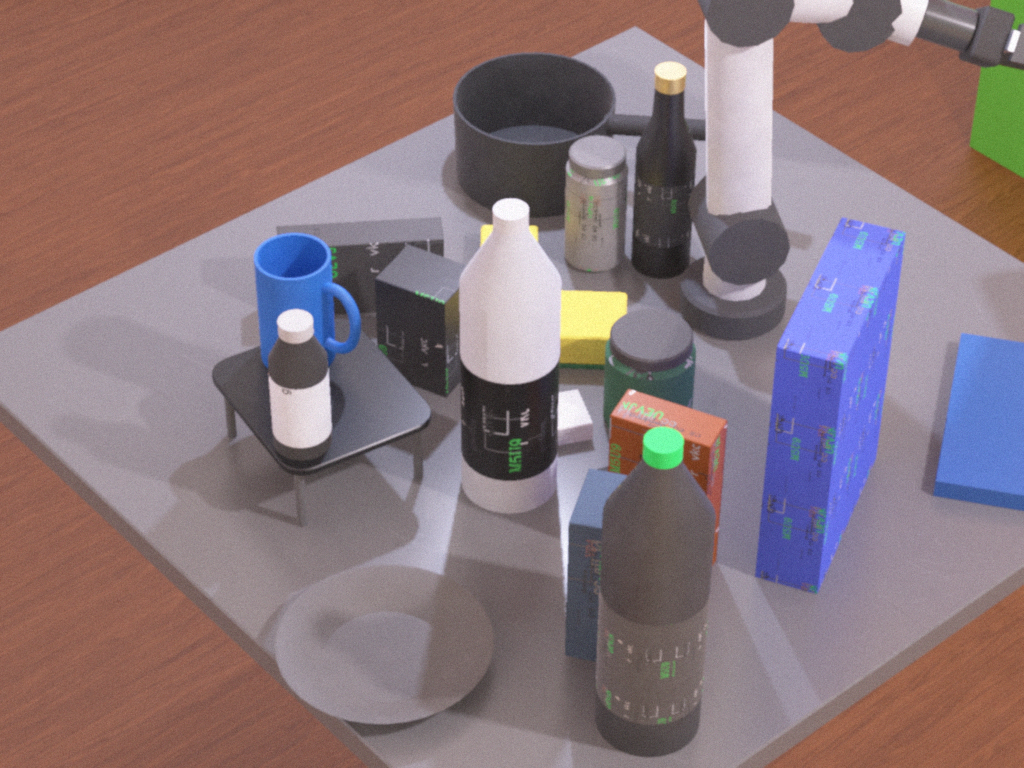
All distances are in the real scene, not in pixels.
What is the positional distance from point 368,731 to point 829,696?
0.389 m

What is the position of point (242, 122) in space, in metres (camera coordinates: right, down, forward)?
(-0.445, -0.432, 4.199)

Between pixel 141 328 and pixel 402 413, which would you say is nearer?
pixel 402 413

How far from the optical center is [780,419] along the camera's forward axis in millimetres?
2123

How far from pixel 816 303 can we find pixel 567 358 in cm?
39.3

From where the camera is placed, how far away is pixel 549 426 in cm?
226.5

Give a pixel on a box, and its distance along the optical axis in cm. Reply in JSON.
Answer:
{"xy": [828, 403], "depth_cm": 209.2}

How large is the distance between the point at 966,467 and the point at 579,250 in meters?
0.467

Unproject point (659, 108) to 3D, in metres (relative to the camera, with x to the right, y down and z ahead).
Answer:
(0.143, -0.266, 2.458)

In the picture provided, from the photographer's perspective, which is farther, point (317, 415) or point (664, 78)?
point (664, 78)

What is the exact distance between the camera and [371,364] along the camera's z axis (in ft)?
7.694

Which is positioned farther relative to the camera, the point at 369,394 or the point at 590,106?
the point at 590,106

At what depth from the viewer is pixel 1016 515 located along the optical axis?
2.311 metres

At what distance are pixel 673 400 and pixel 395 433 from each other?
264 mm

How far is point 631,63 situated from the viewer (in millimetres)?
2868

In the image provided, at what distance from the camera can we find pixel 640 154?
8.178ft

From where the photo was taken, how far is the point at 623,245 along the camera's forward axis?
2.573 metres

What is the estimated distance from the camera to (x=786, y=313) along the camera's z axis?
8.302 feet
